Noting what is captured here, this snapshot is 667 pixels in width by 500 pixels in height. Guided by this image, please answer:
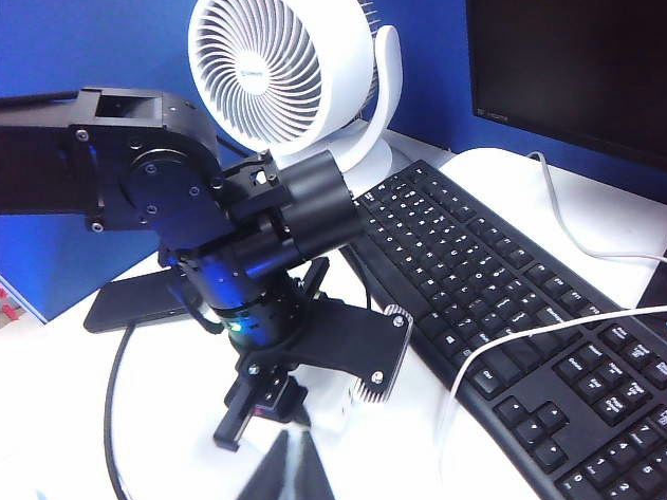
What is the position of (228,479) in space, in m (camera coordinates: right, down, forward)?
(-0.088, 0.192, 0.406)

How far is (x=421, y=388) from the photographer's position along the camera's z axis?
419 mm

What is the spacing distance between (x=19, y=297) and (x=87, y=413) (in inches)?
7.40

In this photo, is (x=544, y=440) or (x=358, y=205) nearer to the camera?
(x=544, y=440)

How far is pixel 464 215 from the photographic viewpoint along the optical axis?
503mm

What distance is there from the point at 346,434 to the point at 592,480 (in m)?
0.184

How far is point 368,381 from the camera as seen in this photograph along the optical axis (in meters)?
0.305

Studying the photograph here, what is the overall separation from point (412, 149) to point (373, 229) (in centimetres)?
19.9

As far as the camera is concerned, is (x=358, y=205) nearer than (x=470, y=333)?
No

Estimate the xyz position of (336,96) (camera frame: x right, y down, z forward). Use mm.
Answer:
(3, -164, 514)

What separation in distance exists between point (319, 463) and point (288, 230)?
8.32 inches

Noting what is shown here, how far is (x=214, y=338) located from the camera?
51.8cm

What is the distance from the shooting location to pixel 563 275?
0.420 metres

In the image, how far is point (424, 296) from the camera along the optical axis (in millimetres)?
456

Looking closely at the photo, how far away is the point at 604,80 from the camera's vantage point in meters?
0.338

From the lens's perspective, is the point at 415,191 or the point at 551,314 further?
the point at 415,191

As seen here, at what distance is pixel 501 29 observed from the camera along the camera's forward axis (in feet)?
1.223

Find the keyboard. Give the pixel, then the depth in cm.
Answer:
(503, 304), 41.9 cm

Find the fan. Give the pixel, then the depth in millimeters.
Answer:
(281,71), 519 millimeters
